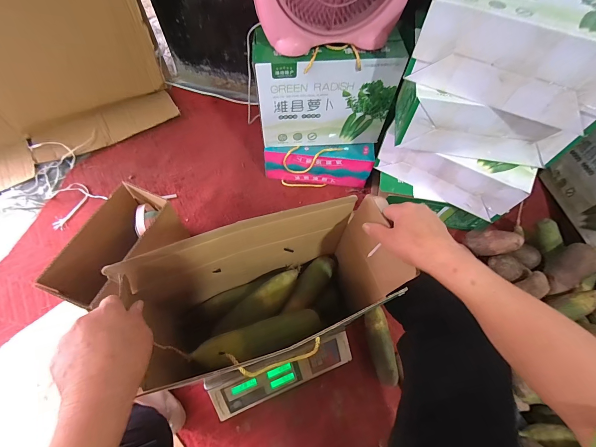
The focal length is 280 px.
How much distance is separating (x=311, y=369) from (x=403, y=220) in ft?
1.64

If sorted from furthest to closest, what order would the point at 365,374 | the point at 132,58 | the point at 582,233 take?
the point at 132,58 > the point at 582,233 > the point at 365,374

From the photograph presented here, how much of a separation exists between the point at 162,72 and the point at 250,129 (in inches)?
16.55

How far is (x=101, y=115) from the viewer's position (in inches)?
41.04

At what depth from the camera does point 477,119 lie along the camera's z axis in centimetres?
59.4

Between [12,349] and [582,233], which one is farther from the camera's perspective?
[582,233]

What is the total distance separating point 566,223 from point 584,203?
75 millimetres

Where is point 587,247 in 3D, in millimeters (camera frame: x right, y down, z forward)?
(743, 62, 723)

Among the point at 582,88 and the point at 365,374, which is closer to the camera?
the point at 582,88

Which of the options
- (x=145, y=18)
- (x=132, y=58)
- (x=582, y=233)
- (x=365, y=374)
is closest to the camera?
(x=365, y=374)

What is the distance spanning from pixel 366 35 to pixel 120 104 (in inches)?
36.89

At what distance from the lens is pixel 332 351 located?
68.8cm

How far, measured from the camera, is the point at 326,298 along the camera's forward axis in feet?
2.08

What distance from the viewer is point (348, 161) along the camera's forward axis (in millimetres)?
855

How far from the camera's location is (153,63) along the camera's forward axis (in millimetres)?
1050

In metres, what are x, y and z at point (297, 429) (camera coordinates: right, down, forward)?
(-0.001, 0.473, 0.648)

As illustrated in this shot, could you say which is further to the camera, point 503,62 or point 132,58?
point 132,58

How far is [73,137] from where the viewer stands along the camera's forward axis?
994 mm

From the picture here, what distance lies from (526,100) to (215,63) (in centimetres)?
101.3

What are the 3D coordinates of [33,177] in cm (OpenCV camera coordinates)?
(-87.9, -15.4, 93.8)

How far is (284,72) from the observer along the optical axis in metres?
0.65

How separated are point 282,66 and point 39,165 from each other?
904mm

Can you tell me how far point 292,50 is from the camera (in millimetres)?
629
